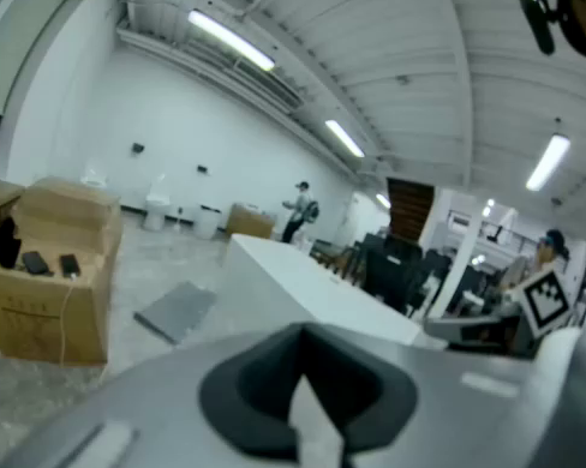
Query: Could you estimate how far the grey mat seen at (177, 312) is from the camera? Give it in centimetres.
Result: 107.9
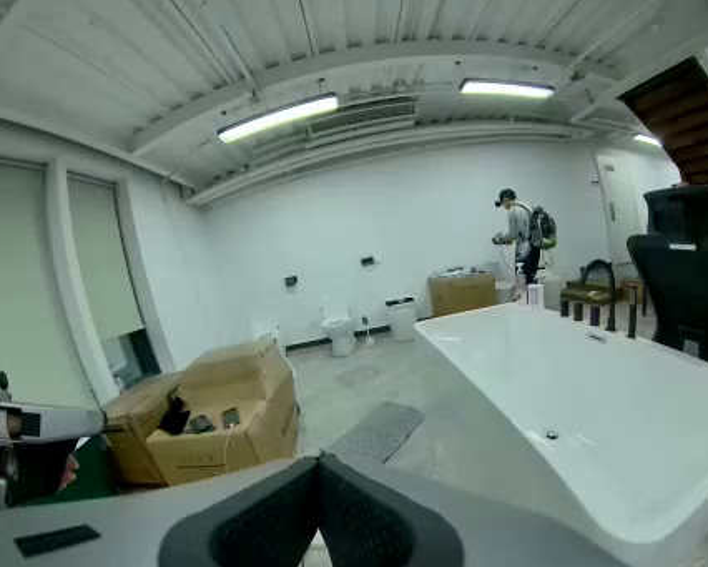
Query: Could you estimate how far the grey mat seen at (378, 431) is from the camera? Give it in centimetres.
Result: 131.4
